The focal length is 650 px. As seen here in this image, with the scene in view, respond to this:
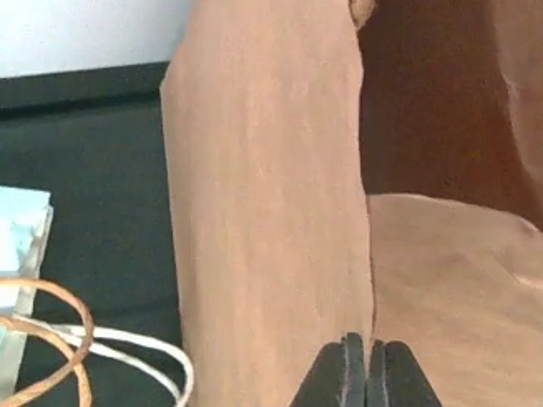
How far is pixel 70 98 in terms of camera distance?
0.428m

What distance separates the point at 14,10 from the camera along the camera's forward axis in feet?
1.187

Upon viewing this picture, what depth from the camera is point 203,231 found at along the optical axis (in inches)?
12.06

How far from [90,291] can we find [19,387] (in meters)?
0.061

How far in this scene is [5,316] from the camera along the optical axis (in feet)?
1.051

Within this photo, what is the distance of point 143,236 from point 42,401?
10.4cm

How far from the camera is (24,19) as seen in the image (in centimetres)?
37.1

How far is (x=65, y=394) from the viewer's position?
1.190 feet

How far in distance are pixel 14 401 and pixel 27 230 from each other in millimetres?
89

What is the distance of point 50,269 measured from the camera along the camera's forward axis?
0.385m

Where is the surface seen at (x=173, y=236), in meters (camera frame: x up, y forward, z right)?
(-0.019, 0.409, -0.059)

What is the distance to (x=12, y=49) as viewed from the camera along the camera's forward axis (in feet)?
1.300

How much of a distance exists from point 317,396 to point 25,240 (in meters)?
0.298

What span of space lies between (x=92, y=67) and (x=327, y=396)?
0.402 meters

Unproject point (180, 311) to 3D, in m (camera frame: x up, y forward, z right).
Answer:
(-0.061, 0.389, -0.051)

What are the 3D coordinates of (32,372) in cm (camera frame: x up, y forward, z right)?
(-8.6, 35.8, -12.2)

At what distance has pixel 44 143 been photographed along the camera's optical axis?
411 millimetres

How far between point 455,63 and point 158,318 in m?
0.226
